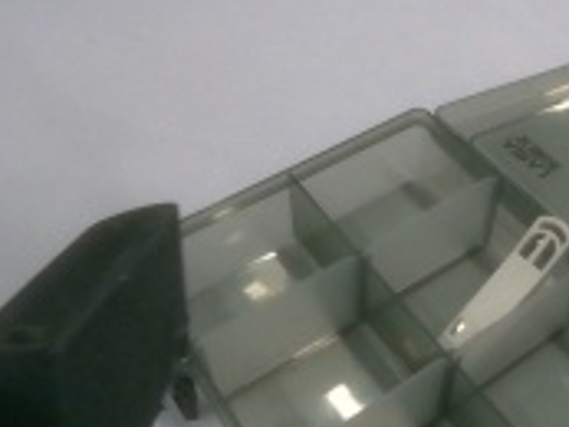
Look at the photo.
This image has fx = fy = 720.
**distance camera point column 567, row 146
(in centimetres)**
Around 31.4 cm.

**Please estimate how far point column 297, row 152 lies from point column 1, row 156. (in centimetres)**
I get 13.7 cm.

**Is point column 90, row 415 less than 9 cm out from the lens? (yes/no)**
Yes.

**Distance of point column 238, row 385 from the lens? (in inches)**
10.1 in or so.

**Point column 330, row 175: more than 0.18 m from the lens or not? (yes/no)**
Yes.

